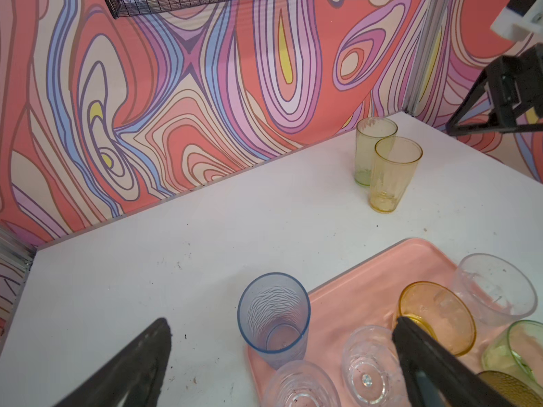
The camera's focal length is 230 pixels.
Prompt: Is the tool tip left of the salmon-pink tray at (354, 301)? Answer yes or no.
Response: yes

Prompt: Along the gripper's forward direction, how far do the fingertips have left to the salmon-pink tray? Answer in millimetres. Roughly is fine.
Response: 213 mm

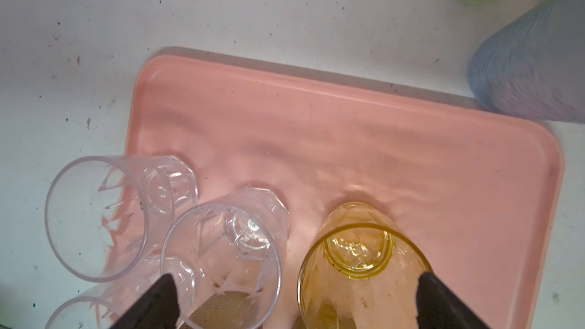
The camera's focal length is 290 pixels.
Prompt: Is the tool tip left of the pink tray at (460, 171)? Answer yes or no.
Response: yes

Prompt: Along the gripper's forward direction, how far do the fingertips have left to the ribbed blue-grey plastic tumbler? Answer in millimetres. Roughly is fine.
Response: 68 mm

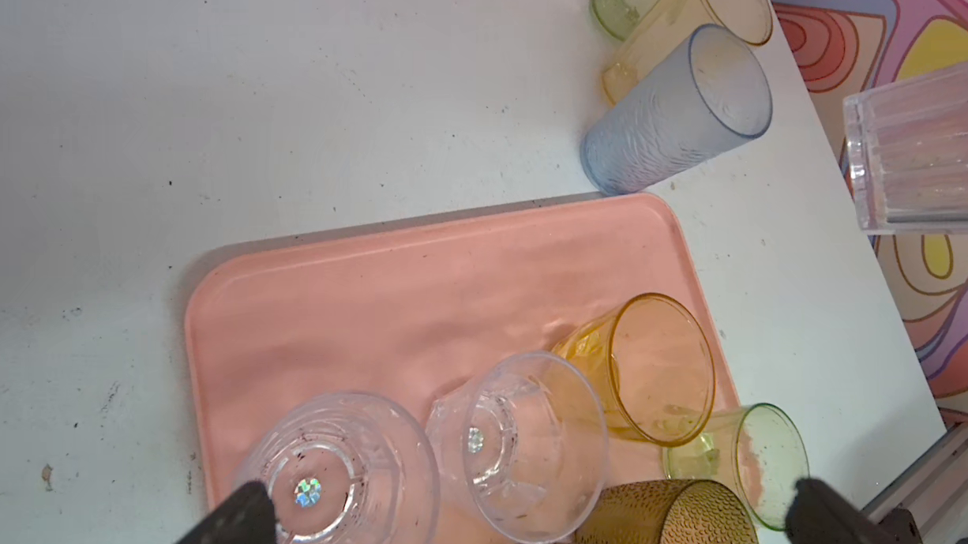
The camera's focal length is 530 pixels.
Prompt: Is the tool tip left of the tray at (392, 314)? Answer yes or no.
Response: no

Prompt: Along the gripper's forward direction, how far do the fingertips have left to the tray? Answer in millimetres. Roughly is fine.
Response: 210 mm

